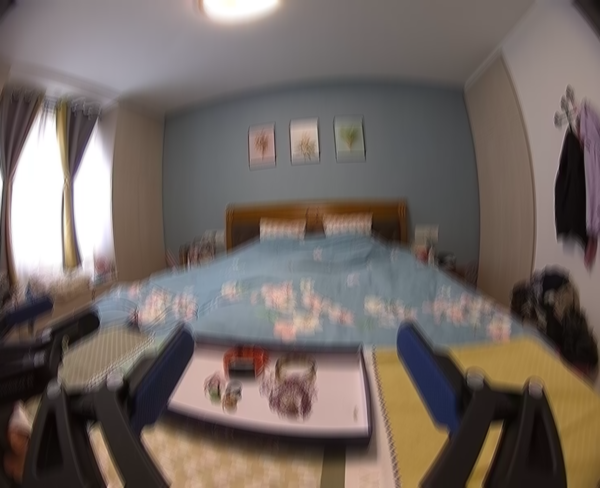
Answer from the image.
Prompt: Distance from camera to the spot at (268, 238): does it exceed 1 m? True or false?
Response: True

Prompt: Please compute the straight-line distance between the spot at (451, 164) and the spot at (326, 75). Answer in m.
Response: That's roughly 1.57 m.

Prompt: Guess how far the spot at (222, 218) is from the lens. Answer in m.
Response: The spot at (222, 218) sits about 2.65 m away.

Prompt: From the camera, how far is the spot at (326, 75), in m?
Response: It's roughly 2.19 m from the lens.

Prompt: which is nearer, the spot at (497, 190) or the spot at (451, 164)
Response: The nearer one is the spot at (497, 190).

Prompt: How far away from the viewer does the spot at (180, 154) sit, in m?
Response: It's 2.68 m away.

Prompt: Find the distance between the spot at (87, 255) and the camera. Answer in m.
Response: 1.95 m, roughly.

